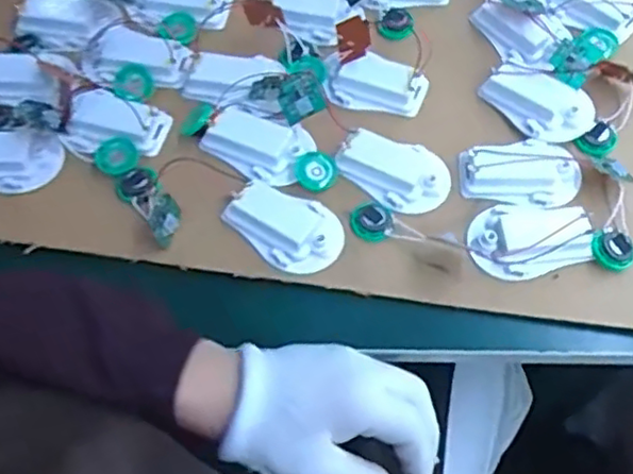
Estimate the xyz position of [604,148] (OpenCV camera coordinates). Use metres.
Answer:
(0.198, -0.061, 0.480)

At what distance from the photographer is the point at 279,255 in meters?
0.450

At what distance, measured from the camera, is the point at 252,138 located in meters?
0.486

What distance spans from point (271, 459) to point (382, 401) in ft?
0.206

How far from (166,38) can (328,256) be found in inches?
8.46

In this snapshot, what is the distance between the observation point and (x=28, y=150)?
47.4 centimetres

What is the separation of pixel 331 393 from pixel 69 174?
0.805 feet

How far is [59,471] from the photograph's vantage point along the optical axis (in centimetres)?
25.7

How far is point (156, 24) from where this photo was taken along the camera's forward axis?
0.537 m

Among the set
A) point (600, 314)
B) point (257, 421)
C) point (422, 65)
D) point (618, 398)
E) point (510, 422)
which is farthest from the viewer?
point (618, 398)

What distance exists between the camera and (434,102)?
1.706 feet

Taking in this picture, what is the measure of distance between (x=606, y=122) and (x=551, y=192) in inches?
2.68

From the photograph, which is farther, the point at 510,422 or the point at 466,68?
the point at 510,422

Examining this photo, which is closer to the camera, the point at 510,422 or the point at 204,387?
the point at 204,387

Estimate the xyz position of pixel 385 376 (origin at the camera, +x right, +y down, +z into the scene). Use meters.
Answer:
(0.037, 0.075, 0.376)

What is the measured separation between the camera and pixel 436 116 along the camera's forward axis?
52.3cm

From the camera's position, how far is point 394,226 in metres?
0.460

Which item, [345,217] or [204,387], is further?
[345,217]

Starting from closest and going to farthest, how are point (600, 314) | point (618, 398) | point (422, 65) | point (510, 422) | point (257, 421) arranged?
point (257, 421)
point (600, 314)
point (422, 65)
point (510, 422)
point (618, 398)

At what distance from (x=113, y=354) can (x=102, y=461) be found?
3.71 inches

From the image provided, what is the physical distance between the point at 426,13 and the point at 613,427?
2.046 ft

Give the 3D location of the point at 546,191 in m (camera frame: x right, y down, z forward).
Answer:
(0.153, -0.030, 0.467)

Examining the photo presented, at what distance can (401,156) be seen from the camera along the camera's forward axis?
485mm
